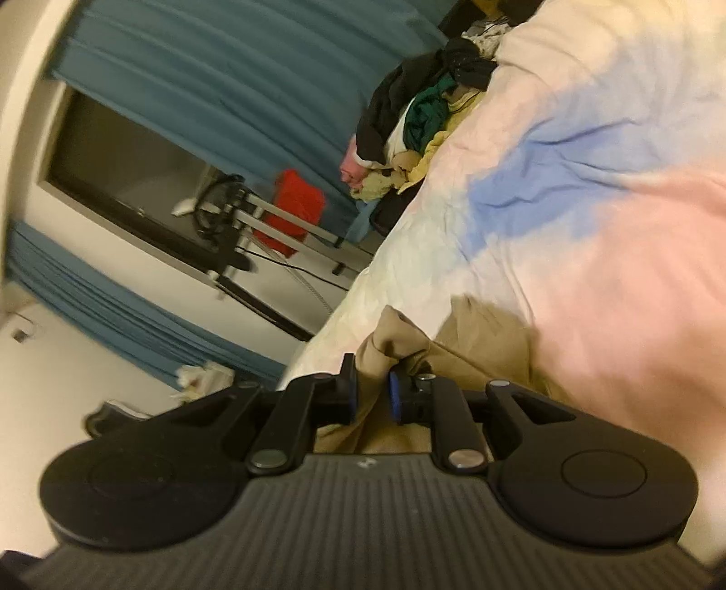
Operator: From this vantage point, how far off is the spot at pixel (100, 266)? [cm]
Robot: 149.7 centimetres
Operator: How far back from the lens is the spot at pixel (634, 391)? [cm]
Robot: 16.8 centimetres
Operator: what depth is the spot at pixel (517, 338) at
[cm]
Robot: 26.4 centimetres
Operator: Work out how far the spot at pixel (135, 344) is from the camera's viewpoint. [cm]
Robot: 163.2 centimetres
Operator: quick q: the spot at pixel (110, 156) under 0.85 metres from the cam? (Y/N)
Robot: N
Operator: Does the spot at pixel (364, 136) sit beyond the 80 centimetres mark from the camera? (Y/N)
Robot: Y
